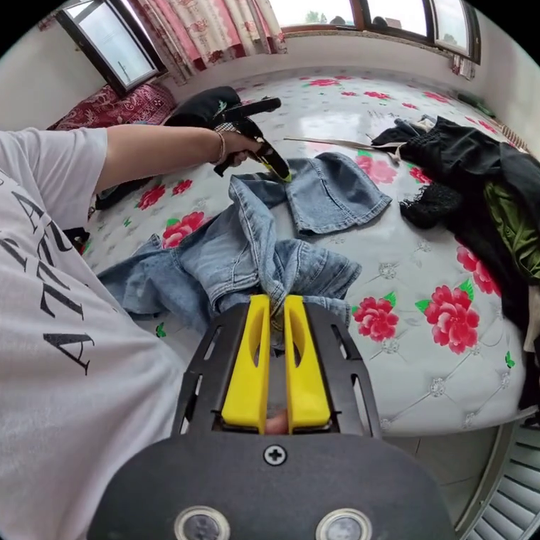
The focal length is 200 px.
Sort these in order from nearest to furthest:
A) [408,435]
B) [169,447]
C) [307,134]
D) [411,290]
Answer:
[169,447] → [408,435] → [411,290] → [307,134]

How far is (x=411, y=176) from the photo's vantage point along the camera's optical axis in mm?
524

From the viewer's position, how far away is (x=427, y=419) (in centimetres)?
24.2

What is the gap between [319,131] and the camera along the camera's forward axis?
72.5cm

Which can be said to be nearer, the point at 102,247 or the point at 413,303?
the point at 413,303

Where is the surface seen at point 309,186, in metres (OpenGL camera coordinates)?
(0.111, 0.235, -0.538)

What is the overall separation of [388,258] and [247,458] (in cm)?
47.8

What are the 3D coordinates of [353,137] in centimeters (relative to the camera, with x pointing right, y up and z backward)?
(32.2, 52.9, -66.8)

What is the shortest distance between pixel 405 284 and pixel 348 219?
0.21m

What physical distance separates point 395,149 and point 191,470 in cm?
86.8

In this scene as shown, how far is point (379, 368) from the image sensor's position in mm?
316

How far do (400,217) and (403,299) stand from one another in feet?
0.76

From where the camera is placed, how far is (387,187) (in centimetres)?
51.8

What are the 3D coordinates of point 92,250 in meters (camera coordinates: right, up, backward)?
(-0.900, 0.135, -0.783)

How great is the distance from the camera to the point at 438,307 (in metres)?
0.34

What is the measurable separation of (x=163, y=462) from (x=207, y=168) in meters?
0.91

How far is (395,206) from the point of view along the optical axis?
482 millimetres

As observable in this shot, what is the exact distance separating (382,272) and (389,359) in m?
0.19

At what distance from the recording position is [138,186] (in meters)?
0.91

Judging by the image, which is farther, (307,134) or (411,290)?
(307,134)

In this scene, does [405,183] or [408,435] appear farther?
[405,183]

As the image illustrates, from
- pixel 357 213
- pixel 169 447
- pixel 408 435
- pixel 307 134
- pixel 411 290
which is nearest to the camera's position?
pixel 169 447

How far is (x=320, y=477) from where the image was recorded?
0.103ft
